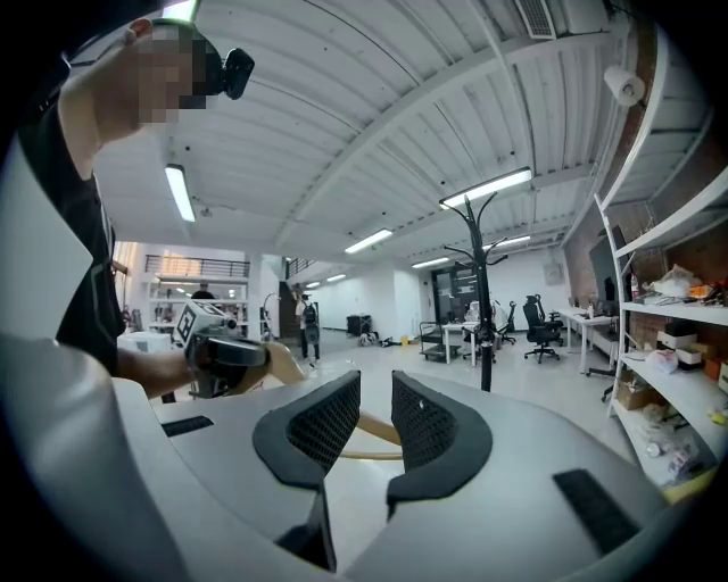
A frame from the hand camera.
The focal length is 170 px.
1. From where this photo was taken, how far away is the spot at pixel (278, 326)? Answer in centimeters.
507.0 cm
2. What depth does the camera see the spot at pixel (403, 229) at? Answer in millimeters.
3488 mm
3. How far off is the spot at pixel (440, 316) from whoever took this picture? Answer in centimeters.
532.6 cm
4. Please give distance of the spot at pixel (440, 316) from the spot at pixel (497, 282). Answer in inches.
86.0 in
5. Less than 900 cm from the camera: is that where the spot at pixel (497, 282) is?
yes
